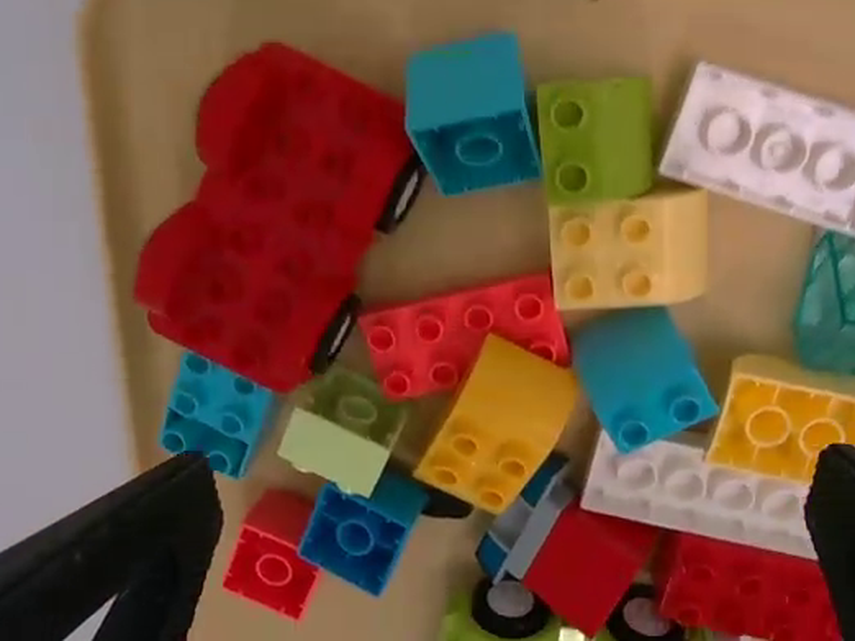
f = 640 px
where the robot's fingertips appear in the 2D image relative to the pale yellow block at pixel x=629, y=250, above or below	below
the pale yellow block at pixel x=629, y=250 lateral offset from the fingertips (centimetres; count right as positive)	+3.3
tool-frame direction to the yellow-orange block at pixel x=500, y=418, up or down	down
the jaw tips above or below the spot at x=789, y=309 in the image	below
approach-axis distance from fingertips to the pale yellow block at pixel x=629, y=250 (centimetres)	9.4
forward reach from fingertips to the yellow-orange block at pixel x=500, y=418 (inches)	3.1
